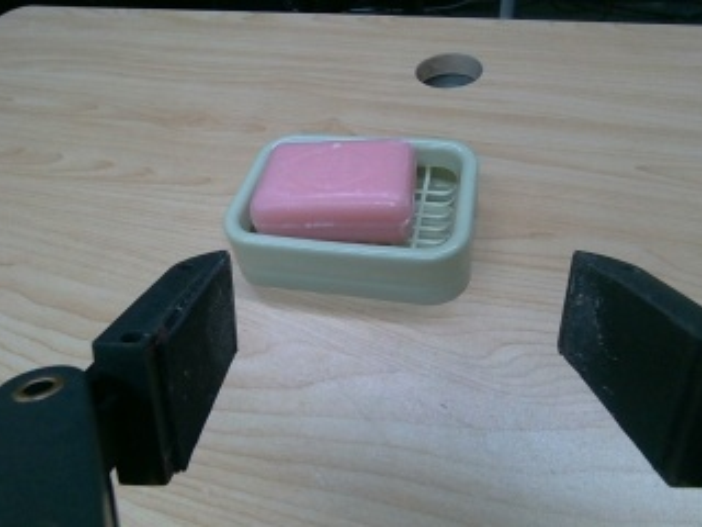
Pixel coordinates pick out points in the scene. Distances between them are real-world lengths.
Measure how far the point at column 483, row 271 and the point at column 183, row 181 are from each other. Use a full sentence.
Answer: Going straight from the point at column 483, row 271 to the point at column 183, row 181 covers 203 mm.
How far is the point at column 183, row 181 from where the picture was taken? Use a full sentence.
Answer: The range from the camera to the point at column 183, row 181 is 317 mm.
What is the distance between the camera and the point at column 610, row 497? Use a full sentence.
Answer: From where the picture was taken, the point at column 610, row 497 is about 168 mm away.
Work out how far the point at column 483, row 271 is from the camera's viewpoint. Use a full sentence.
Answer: Judging by eye, the point at column 483, row 271 is 237 mm from the camera.
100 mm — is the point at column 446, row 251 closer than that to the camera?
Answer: no
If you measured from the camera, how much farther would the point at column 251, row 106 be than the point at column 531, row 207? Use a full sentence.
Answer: The difference in camera distance, the point at column 251, row 106 minus the point at column 531, row 207, is 103 mm.
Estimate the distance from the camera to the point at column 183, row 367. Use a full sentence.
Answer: The camera's distance to the point at column 183, row 367 comes out to 75 mm.
